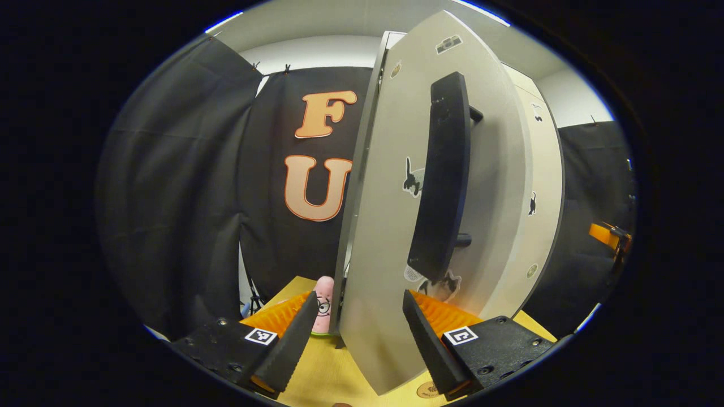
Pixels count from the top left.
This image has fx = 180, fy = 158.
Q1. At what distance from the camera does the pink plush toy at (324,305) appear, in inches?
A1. Roughly 14.4 inches

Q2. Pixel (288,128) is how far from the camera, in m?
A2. Roughly 0.704 metres

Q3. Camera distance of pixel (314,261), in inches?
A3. Roughly 28.3 inches

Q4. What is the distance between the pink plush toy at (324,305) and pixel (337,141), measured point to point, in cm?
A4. Roughly 65.5 centimetres

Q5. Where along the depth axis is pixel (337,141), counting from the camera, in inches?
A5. Roughly 27.2 inches

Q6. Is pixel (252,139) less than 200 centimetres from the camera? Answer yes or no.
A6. Yes

